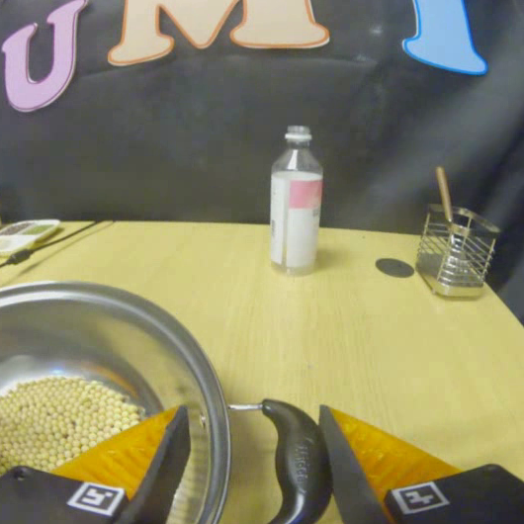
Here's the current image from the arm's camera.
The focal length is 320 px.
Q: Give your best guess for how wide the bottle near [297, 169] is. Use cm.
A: 5.7 centimeters
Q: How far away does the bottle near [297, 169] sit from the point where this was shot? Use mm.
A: 333 millimeters
